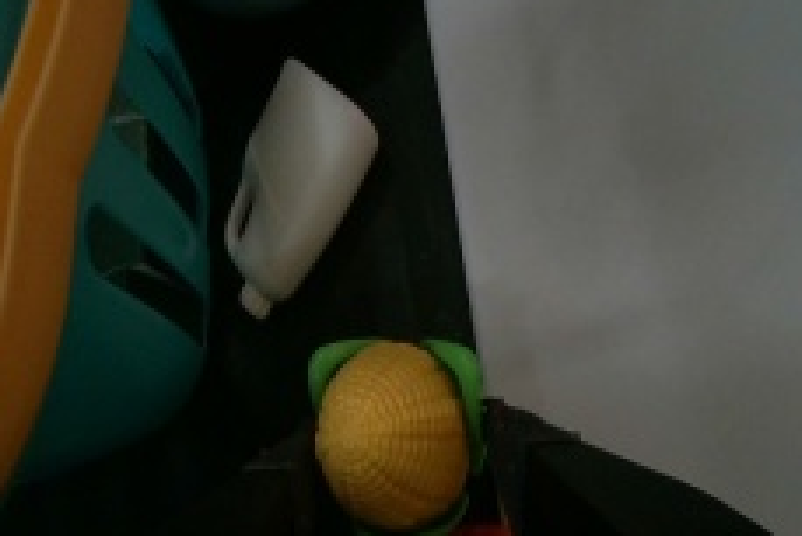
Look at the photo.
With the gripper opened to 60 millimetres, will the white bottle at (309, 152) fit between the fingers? yes
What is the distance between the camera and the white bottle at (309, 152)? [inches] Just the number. 7.6
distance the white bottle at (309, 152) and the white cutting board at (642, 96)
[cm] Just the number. 11.5
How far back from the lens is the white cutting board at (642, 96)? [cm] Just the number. 18.6
